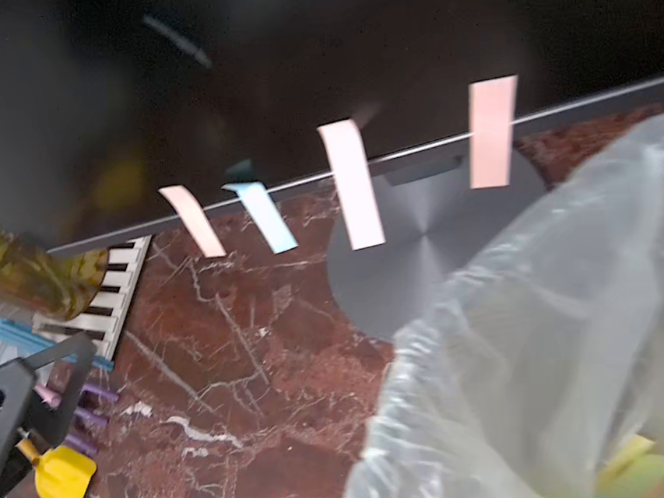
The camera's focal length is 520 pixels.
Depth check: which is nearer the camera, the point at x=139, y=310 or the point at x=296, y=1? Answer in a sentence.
Looking at the point at x=139, y=310 and the point at x=296, y=1, the camera sits closer to the point at x=296, y=1.
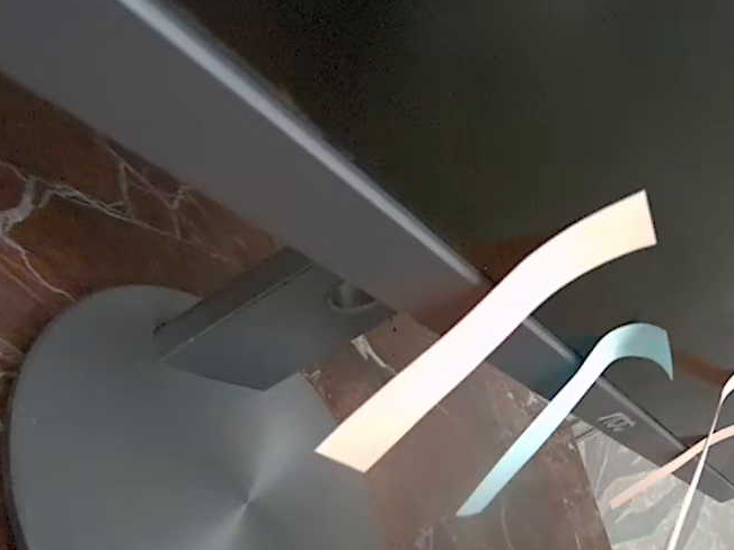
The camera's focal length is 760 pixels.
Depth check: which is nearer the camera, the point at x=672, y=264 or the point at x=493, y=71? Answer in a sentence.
Looking at the point at x=672, y=264 and the point at x=493, y=71, the camera sits closer to the point at x=493, y=71.
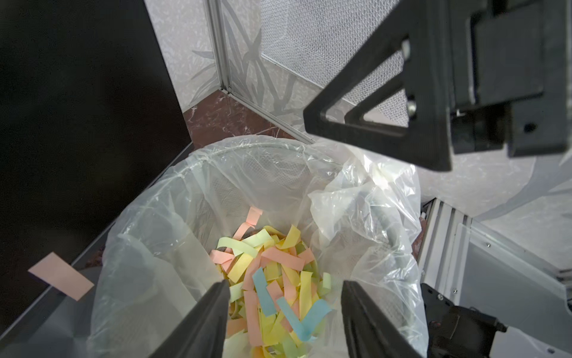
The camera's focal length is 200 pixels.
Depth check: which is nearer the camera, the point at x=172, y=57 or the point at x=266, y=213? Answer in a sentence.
Looking at the point at x=172, y=57 and the point at x=266, y=213, the camera sits closer to the point at x=266, y=213.
